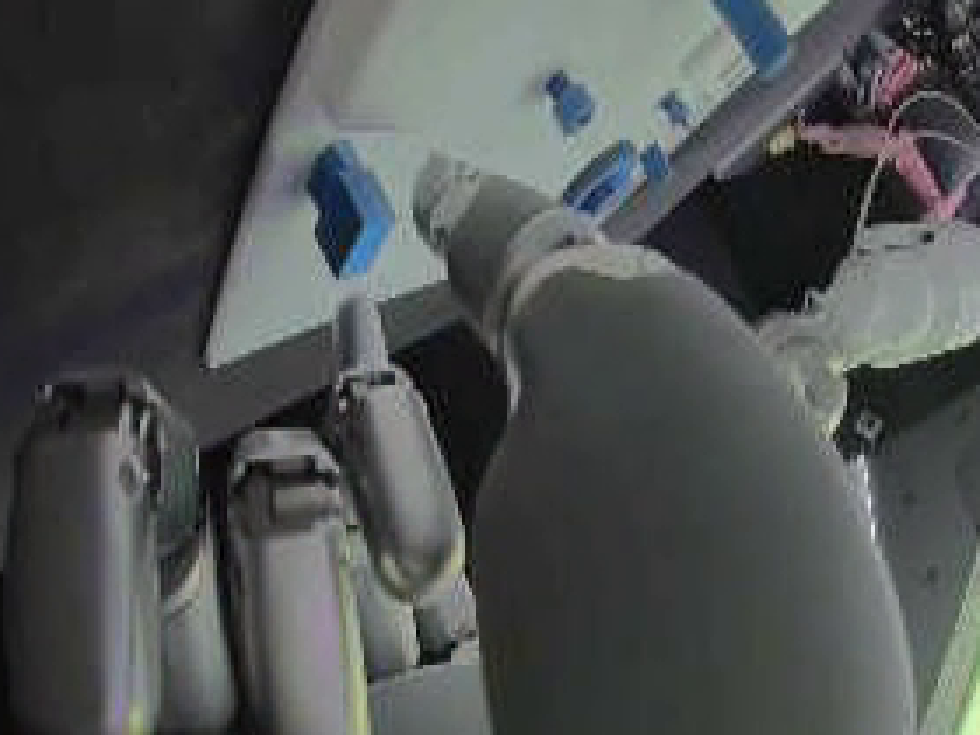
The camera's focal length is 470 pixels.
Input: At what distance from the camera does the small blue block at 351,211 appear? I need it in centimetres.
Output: 11.6 centimetres
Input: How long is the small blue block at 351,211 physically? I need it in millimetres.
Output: 29 millimetres
